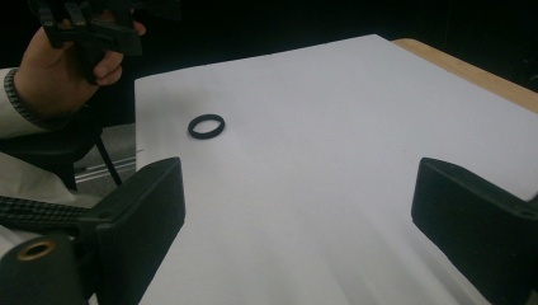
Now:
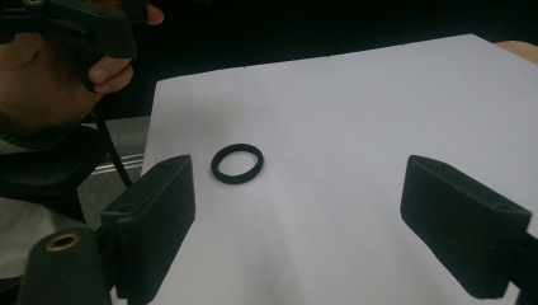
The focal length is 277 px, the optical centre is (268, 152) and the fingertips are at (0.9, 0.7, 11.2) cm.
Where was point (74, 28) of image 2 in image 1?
[105, 38]
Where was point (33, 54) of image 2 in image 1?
[60, 56]
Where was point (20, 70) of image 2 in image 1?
[50, 68]
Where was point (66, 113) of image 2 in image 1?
[72, 101]
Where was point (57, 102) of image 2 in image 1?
[68, 92]
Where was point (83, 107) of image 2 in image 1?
[84, 96]
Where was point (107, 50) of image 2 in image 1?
[123, 50]
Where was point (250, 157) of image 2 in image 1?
[215, 122]
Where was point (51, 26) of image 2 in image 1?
[91, 37]
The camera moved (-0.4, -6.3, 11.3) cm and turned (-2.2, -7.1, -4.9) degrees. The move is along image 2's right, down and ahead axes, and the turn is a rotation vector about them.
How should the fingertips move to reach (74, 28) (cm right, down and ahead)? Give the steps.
In image 1: (105, 38)
Lens distortion: small
Without the rotation = (105, 38) rotated by (2.2, 7.1, 4.9) degrees = (156, 21)
Parallax in x = 156 - 74 = 82 px
Pixels from centre = 156 - 268 = -112 px
Depth = (focal length · move right - pixels from centre · move ahead) / parallax = (277 · (-0.4) - (-112) · 11.3) / 82 = (-110.8 - (-1265.6)) / 82 = 1154.8 / 82 = 14.1 cm
Right of the camera ≈ -10.0 cm
Down from the camera ≈ -6.4 cm
Offset = (right, down, depth) - fingertips = (-10.0, -6.4, 14.1) - (0.9, 0.7, 11.2) = (-10.9, -7.1, 2.9) cm
Between the fingers? no
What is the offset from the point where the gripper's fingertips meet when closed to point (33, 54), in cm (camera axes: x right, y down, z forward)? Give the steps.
In image 1: (60, 56)
Lens distortion: small
Without the rotation = (60, 56) rotated by (2.2, 7.1, 4.9) degrees = (115, 37)
Parallax in x = 115 - 33 = 82 px
Pixels from centre = 115 - 268 = -153 px
Depth = (focal length · move right - pixels from centre · move ahead) / parallax = (277 · (-0.4) - (-153) · 11.3) / 82 = (-110.8 - (-1728.9)) / 82 = 1618.1 / 82 = 19.7 cm
Right of the camera ≈ -16.9 cm
Down from the camera ≈ -7.1 cm
Offset = (right, down, depth) - fingertips = (-16.9, -7.1, 19.7) - (0.9, 0.7, 11.2) = (-17.8, -7.8, 8.5) cm
Between the fingers? no
